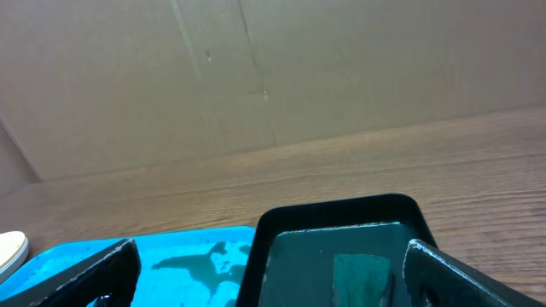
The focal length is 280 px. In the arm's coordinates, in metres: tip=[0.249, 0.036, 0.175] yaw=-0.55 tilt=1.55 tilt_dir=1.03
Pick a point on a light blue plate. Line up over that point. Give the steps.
Light blue plate: at (194, 260)
Where the gripper would land: below the image
Offset right in the image ≈ -0.157 m
Offset up in the image ≈ 0.203 m
Image right, in the arm's axes = (cos(yaw), sin(yaw)) = (cos(-0.55), sin(-0.55)) = (0.853, -0.523)
Image up, in the arm's axes = (-sin(yaw), cos(yaw)) = (0.523, 0.853)
Move = offset right × image right + offset up × image up = -0.157 × (0.853, -0.523) + 0.203 × (0.523, 0.853) = (-0.028, 0.255) m
Target = tip + move = (0.249, 0.036) + (-0.028, 0.255) = (0.221, 0.291) m
Length of the move = √((-0.028)² + 0.255²) = 0.257 m
Lined up before moving (within 0.02 m)? 0.257 ≥ 0.02, so no
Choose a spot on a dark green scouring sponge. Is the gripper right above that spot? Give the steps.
Dark green scouring sponge: at (361, 269)
Where the gripper would land: below the image
Offset right in the image ≈ 0.047 m
Offset up in the image ≈ 0.117 m
Image right, in the arm's axes = (cos(yaw), sin(yaw)) = (cos(-0.55), sin(-0.55)) = (0.853, -0.523)
Image up, in the arm's axes = (-sin(yaw), cos(yaw)) = (0.523, 0.853)
Move = offset right × image right + offset up × image up = 0.047 × (0.853, -0.523) + 0.117 × (0.523, 0.853) = (0.101, 0.075) m
Target = tip + move = (0.249, 0.036) + (0.101, 0.075) = (0.350, 0.111) m
Length of the move = √(0.101² + 0.075²) = 0.126 m
Lined up (within 0.02 m)? 0.126 ≥ 0.02, so no
